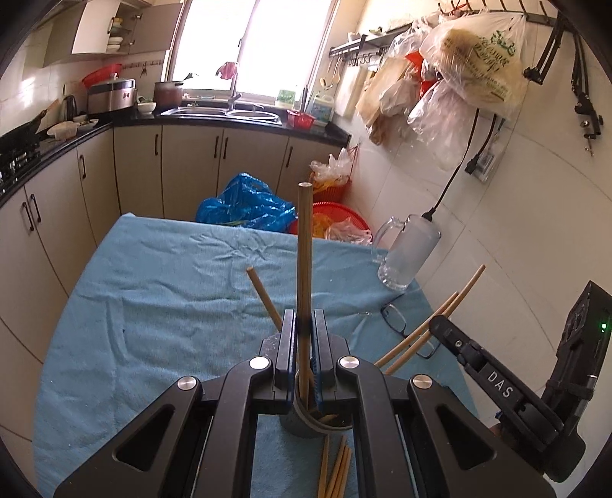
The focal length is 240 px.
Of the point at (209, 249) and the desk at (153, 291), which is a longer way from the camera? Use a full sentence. Comparing the point at (209, 249) with the desk at (153, 291), the object at greater depth is the point at (209, 249).
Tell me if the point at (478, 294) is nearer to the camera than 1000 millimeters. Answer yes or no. Yes
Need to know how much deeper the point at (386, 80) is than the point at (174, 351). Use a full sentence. How much farther the point at (386, 80) is than the point at (174, 351) from the camera: 463 millimeters.
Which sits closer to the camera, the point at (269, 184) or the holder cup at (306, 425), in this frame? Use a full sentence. Depth-wise, of the point at (269, 184) and the holder cup at (306, 425), the nearer is the holder cup at (306, 425).
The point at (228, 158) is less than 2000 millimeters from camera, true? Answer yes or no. Yes
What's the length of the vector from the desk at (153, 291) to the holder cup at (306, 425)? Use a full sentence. The real-world distance between the desk at (153, 291) and the holder cup at (306, 425) is approximately 292 millimeters.
